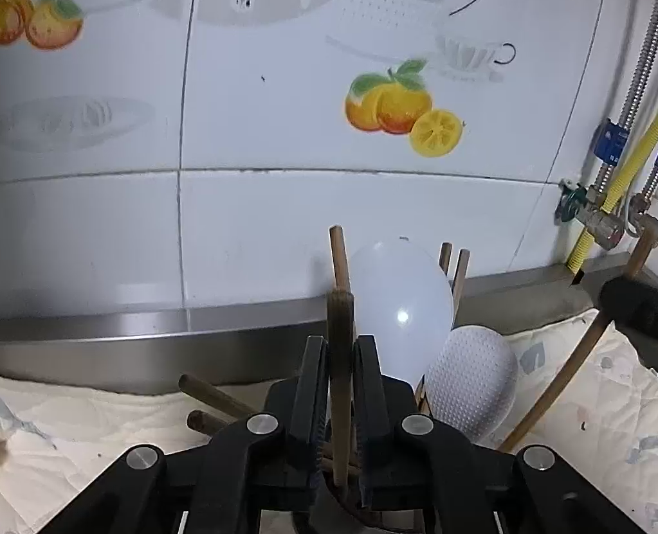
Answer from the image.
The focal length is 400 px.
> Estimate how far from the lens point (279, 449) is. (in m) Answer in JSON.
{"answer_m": 0.080}
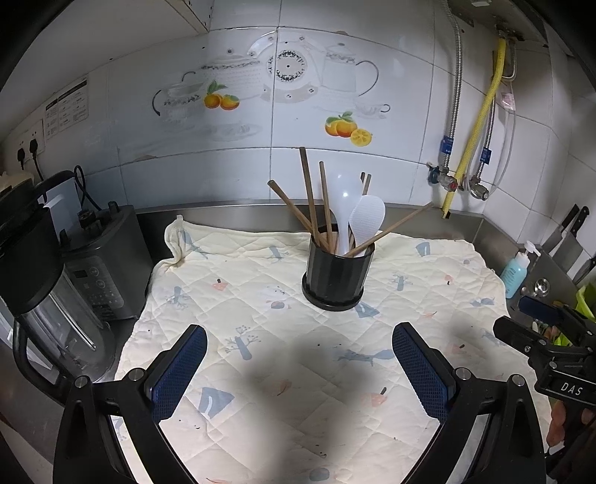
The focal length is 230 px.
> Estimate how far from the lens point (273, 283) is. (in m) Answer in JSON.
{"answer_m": 0.419}
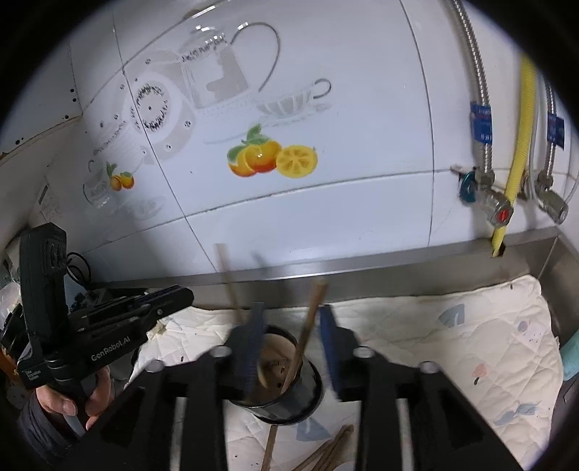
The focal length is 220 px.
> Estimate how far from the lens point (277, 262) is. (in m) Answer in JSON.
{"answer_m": 0.322}
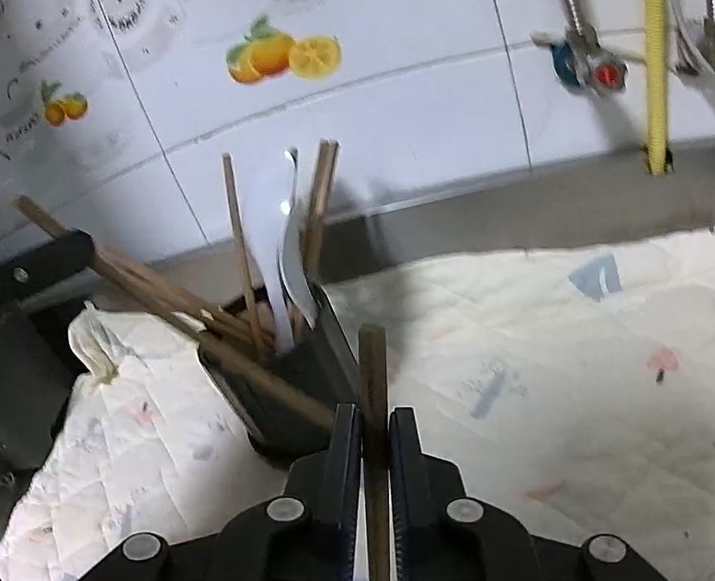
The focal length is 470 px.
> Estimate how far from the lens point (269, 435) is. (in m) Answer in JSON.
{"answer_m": 0.323}
